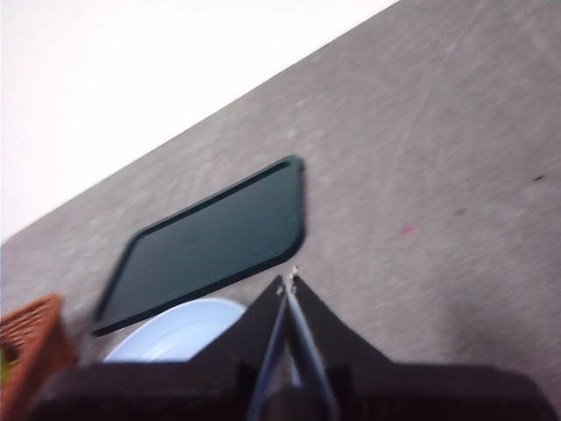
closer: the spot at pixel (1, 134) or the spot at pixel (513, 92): the spot at pixel (513, 92)
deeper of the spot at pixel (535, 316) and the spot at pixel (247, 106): the spot at pixel (247, 106)
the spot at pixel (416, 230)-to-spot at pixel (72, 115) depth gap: 19.6 in
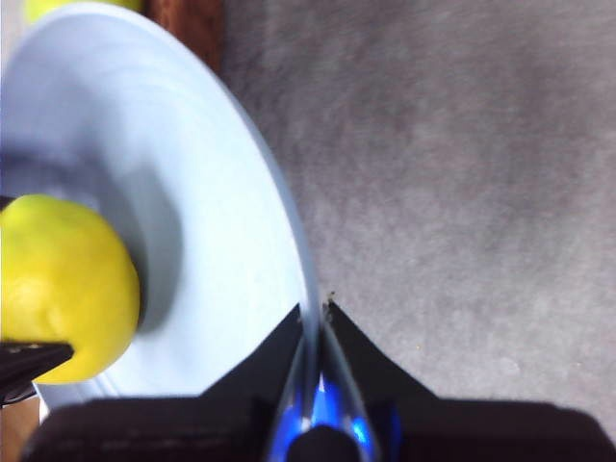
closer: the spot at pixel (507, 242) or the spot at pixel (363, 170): the spot at pixel (507, 242)
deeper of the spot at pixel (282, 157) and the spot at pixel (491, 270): the spot at pixel (282, 157)
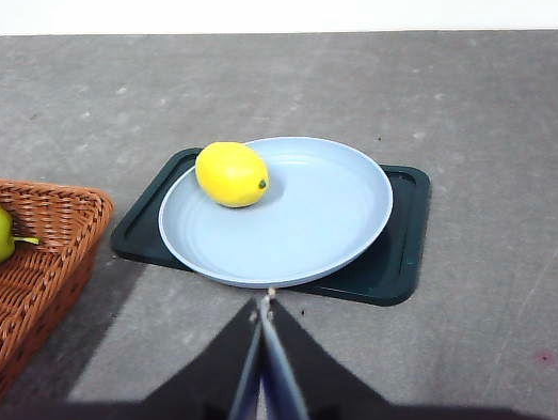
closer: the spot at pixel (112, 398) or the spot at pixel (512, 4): the spot at pixel (112, 398)
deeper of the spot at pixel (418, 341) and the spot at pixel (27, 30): the spot at pixel (27, 30)
